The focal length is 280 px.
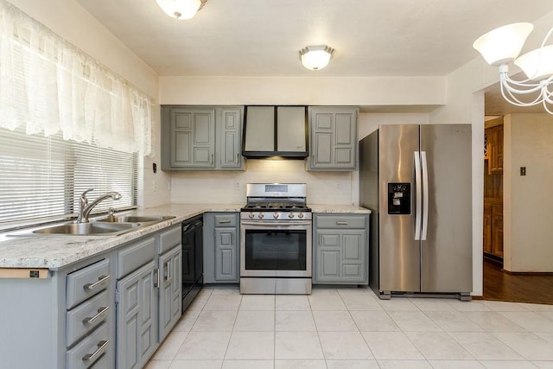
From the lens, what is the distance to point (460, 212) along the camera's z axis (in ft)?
9.36

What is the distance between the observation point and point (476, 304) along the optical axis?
2824 mm

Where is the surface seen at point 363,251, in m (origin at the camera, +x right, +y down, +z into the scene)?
(0.96, 0.74, 3.13)

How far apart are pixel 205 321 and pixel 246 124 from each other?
6.96 feet

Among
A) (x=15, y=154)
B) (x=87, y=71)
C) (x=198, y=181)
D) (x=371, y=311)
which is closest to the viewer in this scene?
(x=15, y=154)

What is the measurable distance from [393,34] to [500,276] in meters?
3.40

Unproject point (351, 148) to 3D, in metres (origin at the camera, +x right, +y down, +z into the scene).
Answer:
(0.89, -0.43, 3.37)

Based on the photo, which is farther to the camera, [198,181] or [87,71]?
[198,181]

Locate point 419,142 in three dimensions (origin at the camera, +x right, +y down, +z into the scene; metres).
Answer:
(1.43, -0.42, 2.84)

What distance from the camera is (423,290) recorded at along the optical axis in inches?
113

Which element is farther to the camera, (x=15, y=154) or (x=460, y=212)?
(x=460, y=212)

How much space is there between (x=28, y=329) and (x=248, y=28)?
2.30 meters

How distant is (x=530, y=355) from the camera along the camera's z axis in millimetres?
1978

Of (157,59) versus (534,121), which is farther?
(534,121)

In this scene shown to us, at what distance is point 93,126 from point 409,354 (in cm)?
280

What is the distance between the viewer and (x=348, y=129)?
3.38 meters

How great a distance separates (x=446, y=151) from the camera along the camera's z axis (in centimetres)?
284

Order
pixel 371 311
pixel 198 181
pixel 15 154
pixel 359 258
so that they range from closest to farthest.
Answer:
pixel 15 154 → pixel 371 311 → pixel 359 258 → pixel 198 181

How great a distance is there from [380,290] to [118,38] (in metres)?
3.43

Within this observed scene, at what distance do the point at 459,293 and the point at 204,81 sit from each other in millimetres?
3653

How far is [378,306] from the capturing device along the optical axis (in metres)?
2.77

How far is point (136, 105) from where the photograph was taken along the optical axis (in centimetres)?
279

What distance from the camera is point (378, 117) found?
12.4 feet
